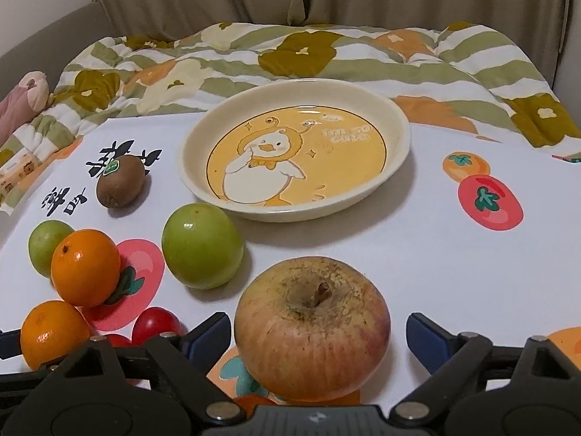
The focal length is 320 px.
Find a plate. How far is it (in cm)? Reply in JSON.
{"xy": [300, 149], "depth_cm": 28.4}
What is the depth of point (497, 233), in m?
0.22
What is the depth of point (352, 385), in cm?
12.6
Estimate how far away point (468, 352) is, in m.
0.08
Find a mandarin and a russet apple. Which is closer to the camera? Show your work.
Mandarin: at (86, 262), depth: about 18.1 cm
Russet apple: at (312, 325), depth: about 12.5 cm
Comparison: 12.5 < 18.1
Answer: russet apple
